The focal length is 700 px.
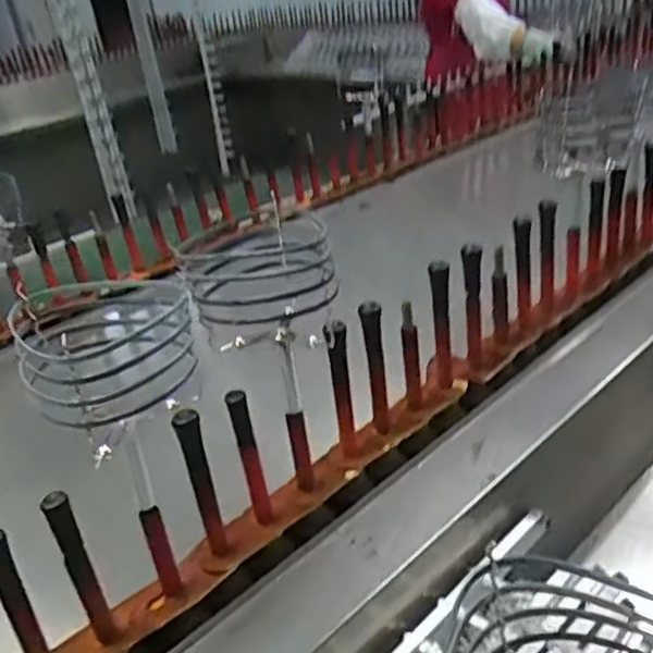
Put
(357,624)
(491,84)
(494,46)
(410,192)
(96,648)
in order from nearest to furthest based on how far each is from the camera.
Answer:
(96,648)
(357,624)
(410,192)
(491,84)
(494,46)

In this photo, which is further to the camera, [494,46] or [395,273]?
[494,46]

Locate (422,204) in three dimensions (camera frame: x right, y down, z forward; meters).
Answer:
(0.211, -0.268, 1.535)

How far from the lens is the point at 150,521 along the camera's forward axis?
53.8cm

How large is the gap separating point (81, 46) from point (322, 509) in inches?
82.95

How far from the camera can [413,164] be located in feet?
5.20

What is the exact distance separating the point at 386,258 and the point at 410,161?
22.7cm

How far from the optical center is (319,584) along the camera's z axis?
1.992ft

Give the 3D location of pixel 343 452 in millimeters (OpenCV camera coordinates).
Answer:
(17, 124, 690)

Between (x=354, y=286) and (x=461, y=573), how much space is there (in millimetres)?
973

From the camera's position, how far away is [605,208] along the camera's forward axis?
946 millimetres

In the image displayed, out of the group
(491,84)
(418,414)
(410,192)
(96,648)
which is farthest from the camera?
(491,84)

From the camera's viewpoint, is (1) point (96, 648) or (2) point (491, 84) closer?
(1) point (96, 648)

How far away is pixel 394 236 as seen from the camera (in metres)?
1.56

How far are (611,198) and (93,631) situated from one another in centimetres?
80.3

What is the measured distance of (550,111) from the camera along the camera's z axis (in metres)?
0.80

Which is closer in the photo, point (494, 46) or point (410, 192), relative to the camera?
point (410, 192)

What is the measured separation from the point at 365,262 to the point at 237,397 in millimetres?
1032

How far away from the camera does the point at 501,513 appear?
708 millimetres

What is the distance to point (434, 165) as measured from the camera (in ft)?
5.22

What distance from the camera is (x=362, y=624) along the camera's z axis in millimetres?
613

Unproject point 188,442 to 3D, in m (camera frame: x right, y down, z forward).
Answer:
(-0.107, 0.090, 0.544)

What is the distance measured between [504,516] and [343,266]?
92.8 cm
